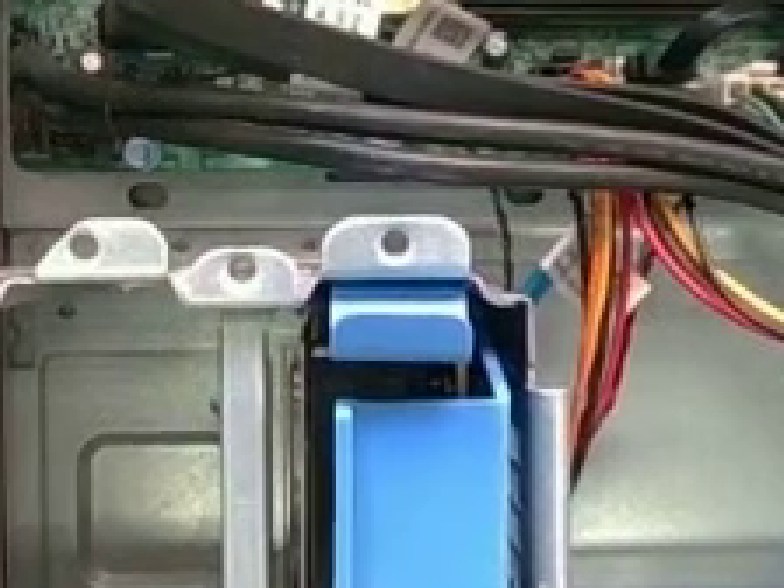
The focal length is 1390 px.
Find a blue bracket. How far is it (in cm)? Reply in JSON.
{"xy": [425, 467], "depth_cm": 16.4}
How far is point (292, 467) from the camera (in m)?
0.170
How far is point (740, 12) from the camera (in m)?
0.275
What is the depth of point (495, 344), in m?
0.177
